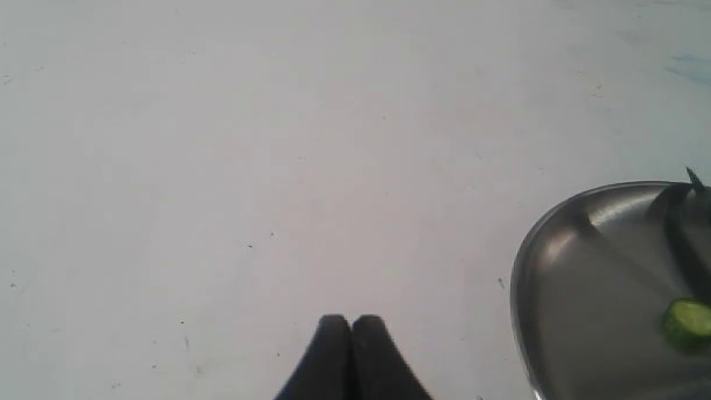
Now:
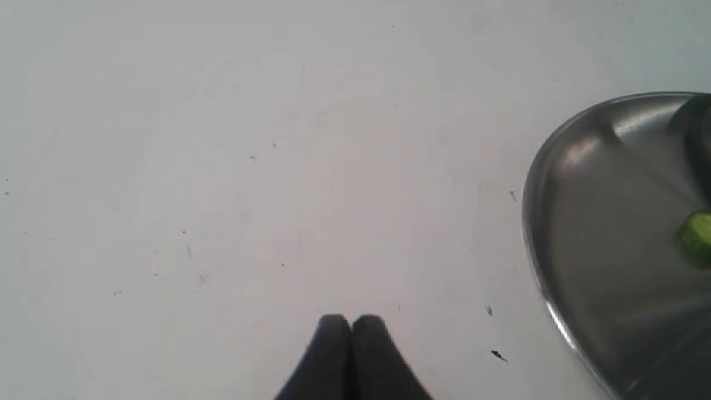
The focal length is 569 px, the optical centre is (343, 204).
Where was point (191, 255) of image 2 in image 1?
[189, 346]
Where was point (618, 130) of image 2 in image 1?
[595, 220]
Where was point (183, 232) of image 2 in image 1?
[182, 322]
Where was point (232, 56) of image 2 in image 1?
[233, 148]
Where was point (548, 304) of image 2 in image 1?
[535, 392]
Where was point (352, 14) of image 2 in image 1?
[345, 108]
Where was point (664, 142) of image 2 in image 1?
[643, 229]
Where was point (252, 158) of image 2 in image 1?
[250, 247]
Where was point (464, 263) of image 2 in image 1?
[455, 352]
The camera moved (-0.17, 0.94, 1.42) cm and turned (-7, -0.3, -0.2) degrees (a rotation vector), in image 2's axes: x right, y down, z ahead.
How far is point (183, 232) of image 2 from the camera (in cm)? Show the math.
Match in image 1: (182, 322)
Lens distortion: small
Corrected for the turn = (182, 322) rotated by (7, 0.3, 0.2) degrees = (188, 250)
Disparity in y = 250 - 232 = 18 px
Pixels from centre = 250 - 204 = 46 px
Depth = (focal length · move down - pixels from centre · move ahead) / disparity = (569 · 0.94 - 46 · 1.42) / 18 = (534.86 - 65.32) / 18 = 469.54 / 18 = 26.1 cm
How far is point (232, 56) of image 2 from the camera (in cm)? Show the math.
Match in image 1: (233, 148)
Lens distortion: small
Corrected for the turn = (233, 148) rotated by (7, 0.3, 0.2) degrees = (234, 76)
Disparity in y = 76 - 56 = 20 px
Pixels from centre = 76 - 204 = -128 px
Depth = (focal length · move down - pixels from centre · move ahead) / disparity = (569 · 0.94 - (-128) · 1.42) / 20 = (534.86 - (-181.76)) / 20 = 716.62 / 20 = 35.8 cm
